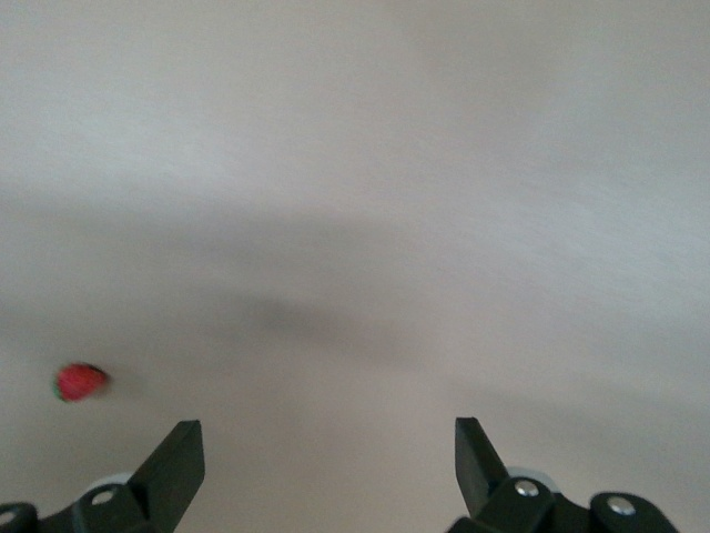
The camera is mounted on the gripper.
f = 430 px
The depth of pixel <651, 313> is 0.29 metres.
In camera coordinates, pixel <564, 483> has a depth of 0.31 metres.
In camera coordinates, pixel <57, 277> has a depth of 0.36 metres.
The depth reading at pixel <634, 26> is 0.27 metres.
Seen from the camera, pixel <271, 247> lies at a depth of 0.33 metres.
